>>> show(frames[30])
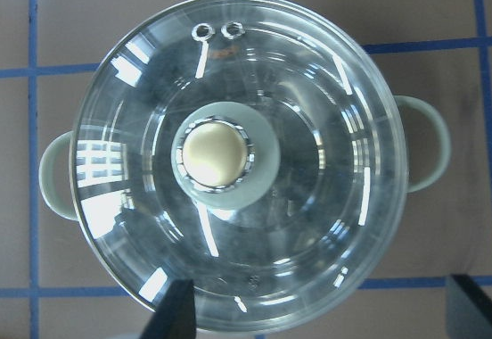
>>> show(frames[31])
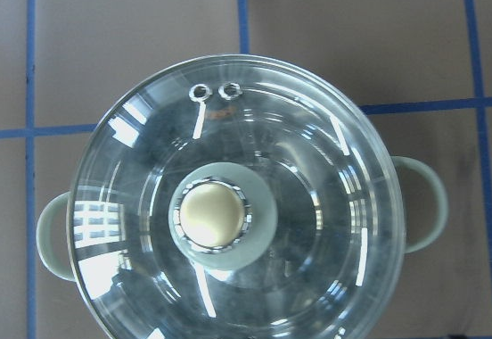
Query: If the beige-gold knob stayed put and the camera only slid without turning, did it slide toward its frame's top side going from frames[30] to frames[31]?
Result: Yes
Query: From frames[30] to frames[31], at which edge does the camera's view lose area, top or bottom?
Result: Bottom
